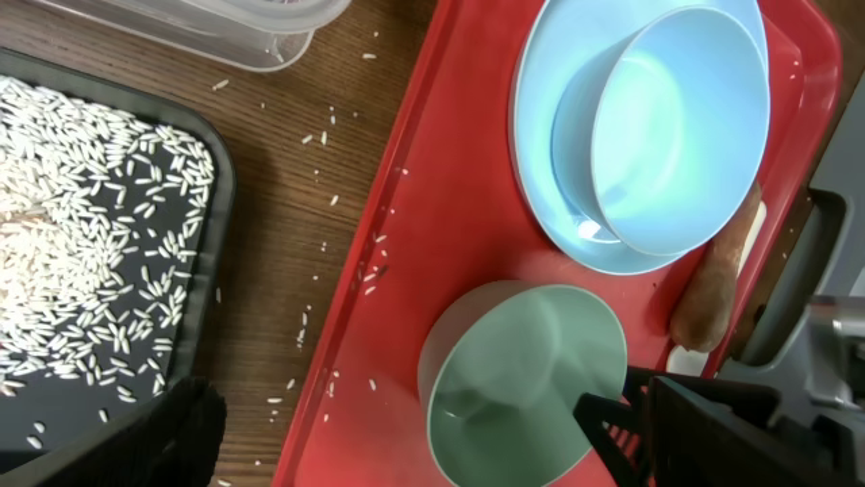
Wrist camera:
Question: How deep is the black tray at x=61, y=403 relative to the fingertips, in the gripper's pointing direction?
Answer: About 66mm

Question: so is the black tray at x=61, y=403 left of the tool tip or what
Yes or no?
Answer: Yes

